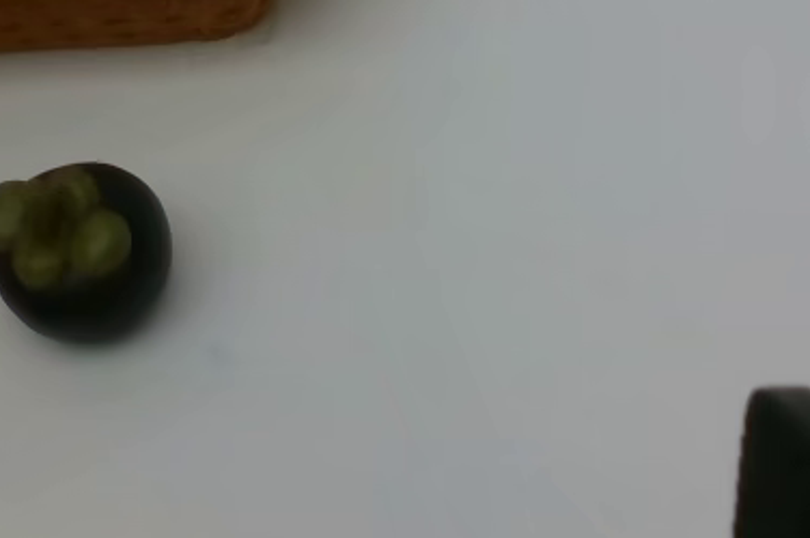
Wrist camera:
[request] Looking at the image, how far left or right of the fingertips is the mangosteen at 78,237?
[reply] left: 0.046m
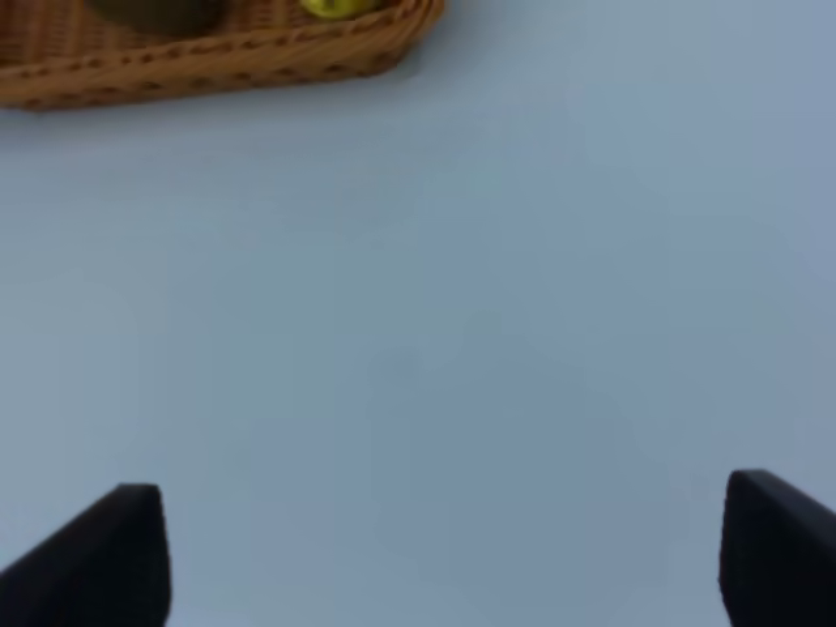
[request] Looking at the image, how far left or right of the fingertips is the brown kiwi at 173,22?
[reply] left: 0.116m
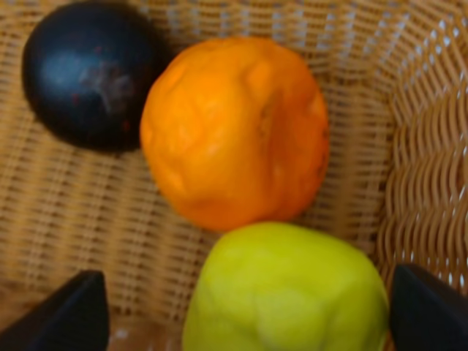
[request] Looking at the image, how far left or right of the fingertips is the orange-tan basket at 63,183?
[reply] left: 0.085m
